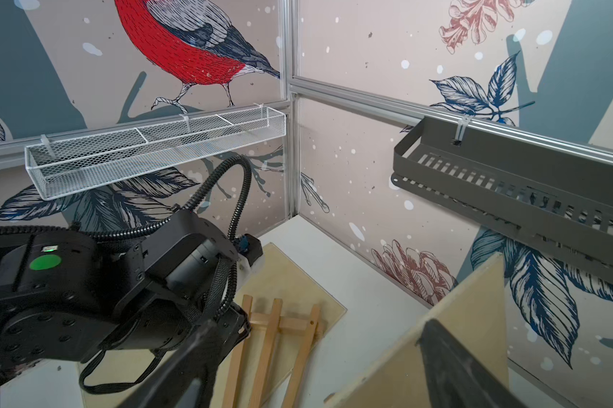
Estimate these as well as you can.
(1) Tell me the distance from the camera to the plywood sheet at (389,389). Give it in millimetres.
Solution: 201
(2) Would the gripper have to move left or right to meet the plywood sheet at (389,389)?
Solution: right
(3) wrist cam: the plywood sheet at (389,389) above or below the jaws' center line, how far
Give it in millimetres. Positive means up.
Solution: -137
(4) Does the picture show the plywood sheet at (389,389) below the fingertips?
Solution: yes
